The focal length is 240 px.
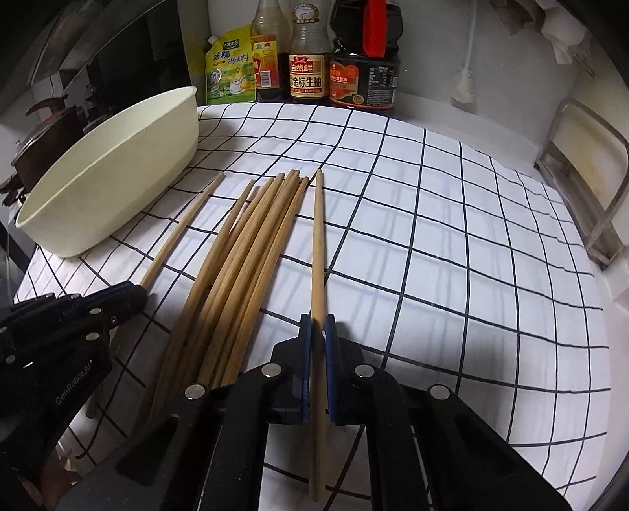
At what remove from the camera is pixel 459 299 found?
139mm

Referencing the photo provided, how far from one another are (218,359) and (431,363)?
0.384 feet

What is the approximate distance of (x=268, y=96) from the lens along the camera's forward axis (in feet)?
1.085

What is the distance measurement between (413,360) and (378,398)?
67 millimetres

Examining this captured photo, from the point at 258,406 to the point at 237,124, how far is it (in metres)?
0.343

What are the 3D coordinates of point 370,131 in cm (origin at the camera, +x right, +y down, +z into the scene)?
(6.4, -16.2, 24.7)

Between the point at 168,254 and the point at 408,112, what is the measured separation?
1.305 feet

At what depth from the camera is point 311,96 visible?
1.008ft

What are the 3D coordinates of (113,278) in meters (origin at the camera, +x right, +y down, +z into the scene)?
(-0.169, 0.008, 0.149)

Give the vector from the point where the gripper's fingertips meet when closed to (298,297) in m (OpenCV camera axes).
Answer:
(-0.012, -0.019, 0.013)

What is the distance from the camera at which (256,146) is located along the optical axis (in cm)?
25.0

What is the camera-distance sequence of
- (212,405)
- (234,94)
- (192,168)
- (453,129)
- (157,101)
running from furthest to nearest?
(234,94)
(453,129)
(157,101)
(192,168)
(212,405)

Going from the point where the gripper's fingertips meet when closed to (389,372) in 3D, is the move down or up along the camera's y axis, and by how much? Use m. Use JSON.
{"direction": "down", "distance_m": 0.018}

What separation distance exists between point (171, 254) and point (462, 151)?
1.052 feet

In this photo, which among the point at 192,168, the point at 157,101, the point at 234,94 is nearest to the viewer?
the point at 192,168

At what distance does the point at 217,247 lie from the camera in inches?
6.14

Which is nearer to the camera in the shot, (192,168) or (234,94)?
(192,168)

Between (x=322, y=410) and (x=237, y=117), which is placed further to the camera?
(x=237, y=117)

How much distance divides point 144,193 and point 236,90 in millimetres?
331

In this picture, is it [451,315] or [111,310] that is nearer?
[111,310]

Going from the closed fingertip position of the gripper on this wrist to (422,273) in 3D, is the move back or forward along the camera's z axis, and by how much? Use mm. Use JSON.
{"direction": "forward", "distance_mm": 21}

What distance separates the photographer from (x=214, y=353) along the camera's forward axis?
0.386 ft

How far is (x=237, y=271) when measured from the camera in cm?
14.8

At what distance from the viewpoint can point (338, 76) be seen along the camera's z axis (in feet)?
0.823

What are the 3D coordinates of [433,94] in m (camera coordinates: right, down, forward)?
(0.194, -0.288, 0.288)

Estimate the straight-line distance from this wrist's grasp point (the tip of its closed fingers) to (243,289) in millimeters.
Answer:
51

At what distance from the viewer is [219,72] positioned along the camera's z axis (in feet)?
1.103
